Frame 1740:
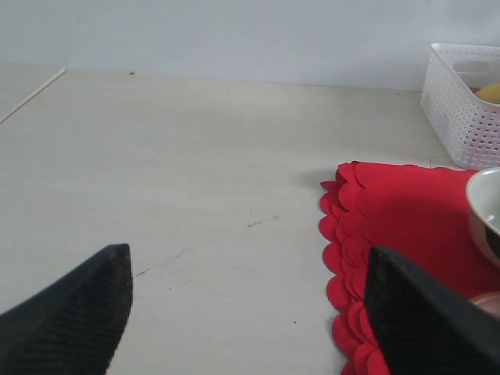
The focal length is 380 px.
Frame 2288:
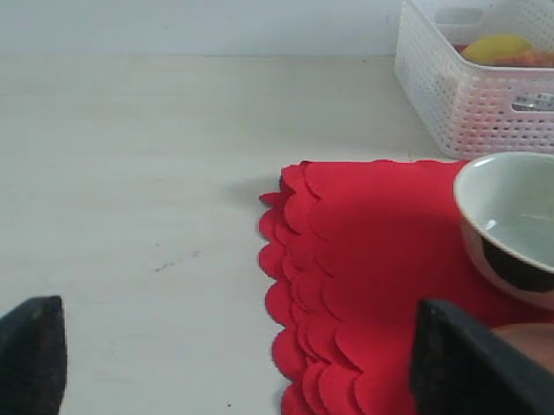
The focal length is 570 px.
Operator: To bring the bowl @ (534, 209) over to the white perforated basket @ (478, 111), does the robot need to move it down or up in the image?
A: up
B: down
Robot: A
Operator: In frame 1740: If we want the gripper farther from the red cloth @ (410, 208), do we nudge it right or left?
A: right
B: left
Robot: B
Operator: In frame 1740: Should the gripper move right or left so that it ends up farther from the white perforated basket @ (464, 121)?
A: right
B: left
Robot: B
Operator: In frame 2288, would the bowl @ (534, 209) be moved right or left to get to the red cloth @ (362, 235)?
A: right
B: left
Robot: B
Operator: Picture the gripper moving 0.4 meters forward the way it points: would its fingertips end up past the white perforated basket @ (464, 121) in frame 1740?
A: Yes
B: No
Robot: A
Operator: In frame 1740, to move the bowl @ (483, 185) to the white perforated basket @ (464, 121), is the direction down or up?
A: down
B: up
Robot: B
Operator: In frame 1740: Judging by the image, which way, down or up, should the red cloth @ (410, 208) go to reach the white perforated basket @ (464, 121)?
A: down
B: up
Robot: B
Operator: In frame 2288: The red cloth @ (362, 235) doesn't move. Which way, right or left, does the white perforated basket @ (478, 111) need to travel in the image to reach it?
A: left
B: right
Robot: A
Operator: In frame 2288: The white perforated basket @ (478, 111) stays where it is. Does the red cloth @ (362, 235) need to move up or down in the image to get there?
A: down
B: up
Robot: B
